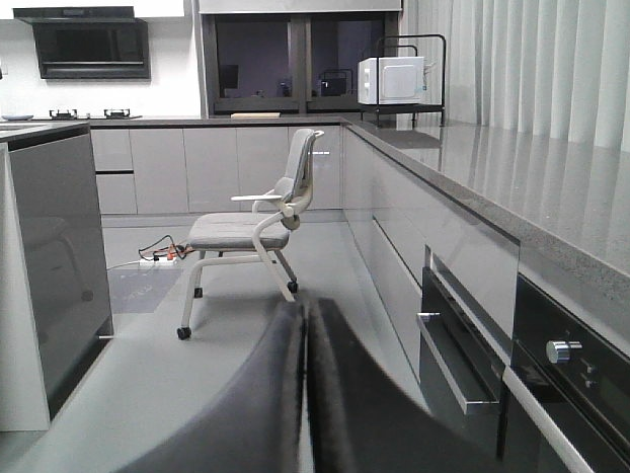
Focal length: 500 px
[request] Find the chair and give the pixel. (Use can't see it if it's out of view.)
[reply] (x=250, y=230)
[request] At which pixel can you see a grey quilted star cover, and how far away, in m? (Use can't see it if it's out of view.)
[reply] can't see it
